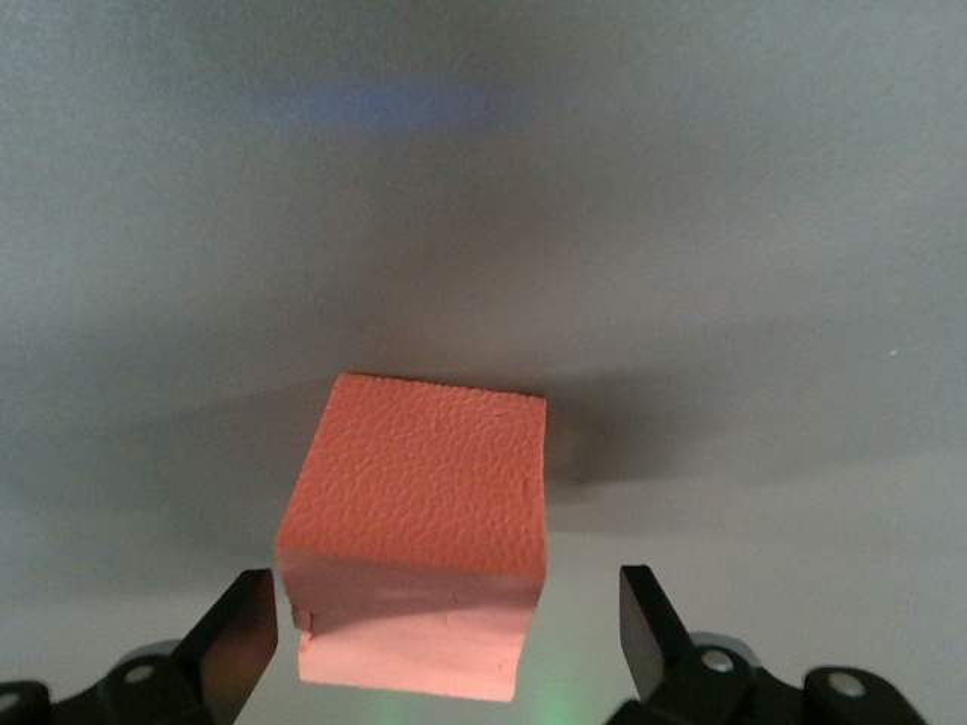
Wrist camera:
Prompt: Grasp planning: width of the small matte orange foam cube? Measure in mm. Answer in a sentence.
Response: It measures about 59 mm.

